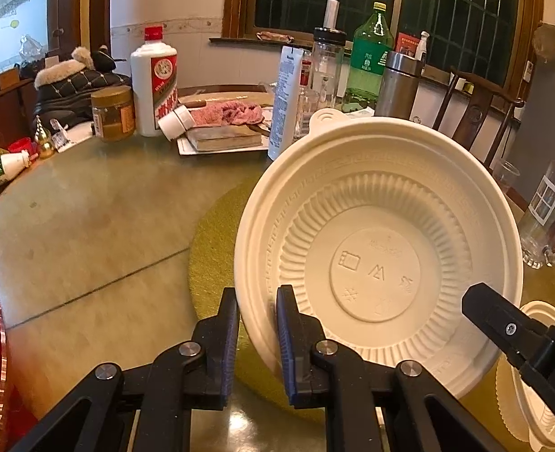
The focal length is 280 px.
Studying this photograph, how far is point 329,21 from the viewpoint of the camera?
1.18m

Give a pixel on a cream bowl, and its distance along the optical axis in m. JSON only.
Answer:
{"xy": [378, 252], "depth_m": 0.160}

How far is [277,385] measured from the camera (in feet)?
0.56

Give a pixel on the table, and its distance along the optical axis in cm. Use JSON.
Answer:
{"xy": [90, 234], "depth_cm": 26.9}

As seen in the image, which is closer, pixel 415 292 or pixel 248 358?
pixel 415 292

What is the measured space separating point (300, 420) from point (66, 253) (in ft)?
0.93

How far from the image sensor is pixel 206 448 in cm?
14.0

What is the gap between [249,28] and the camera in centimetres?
135.3

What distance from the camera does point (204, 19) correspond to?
126.0 centimetres

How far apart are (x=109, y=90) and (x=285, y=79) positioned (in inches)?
11.46

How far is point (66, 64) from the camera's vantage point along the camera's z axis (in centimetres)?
39.6

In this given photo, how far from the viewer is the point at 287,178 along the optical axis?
13.4 centimetres

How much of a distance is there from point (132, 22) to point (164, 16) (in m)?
0.25

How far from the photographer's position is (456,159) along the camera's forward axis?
12.9 centimetres

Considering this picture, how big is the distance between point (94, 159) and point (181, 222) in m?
0.23

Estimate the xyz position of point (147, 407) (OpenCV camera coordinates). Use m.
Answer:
(-0.030, 0.044, 0.051)

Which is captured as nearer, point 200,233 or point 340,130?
point 340,130

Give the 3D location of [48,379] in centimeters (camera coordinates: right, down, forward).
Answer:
(-18.4, 12.8, 14.2)

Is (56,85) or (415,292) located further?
(56,85)
